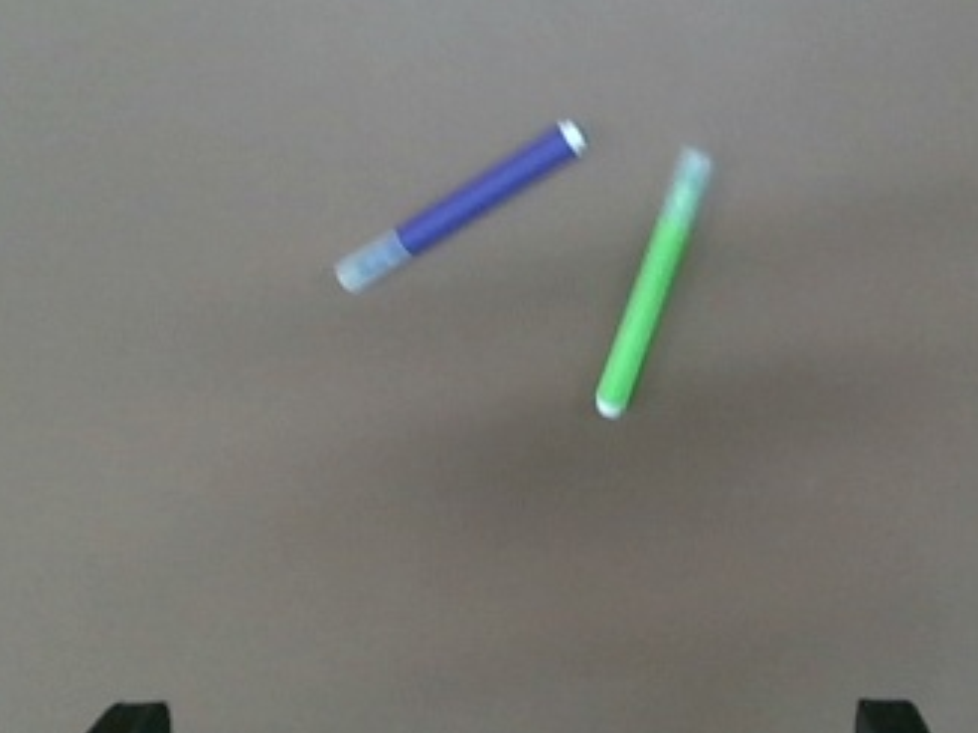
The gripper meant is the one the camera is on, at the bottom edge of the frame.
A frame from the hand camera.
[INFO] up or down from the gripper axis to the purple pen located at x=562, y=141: up
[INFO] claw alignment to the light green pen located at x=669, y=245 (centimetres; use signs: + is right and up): (4.7, 5.0)
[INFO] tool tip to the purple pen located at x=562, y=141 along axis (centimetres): 37.5
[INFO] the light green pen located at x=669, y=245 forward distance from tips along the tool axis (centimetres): 37.6
